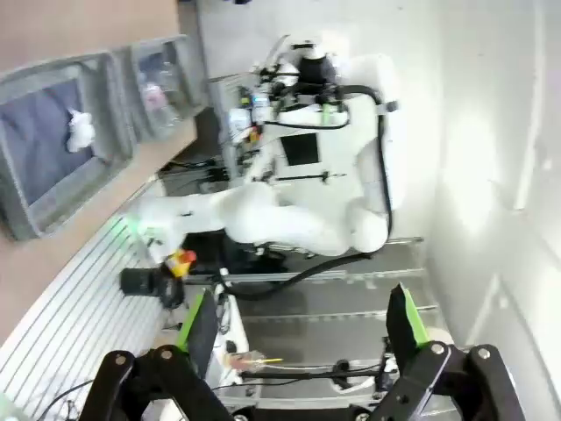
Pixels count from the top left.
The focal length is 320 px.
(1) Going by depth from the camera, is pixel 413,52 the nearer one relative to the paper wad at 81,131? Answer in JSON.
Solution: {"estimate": false}
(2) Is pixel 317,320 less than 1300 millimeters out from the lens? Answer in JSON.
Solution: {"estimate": false}
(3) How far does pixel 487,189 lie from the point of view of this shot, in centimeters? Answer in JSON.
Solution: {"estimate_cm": 223.4}
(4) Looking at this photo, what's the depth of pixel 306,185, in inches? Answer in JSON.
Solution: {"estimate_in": 147.6}
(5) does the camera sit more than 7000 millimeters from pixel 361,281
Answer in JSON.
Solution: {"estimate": false}
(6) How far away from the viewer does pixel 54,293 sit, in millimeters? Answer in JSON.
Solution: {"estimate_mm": 531}
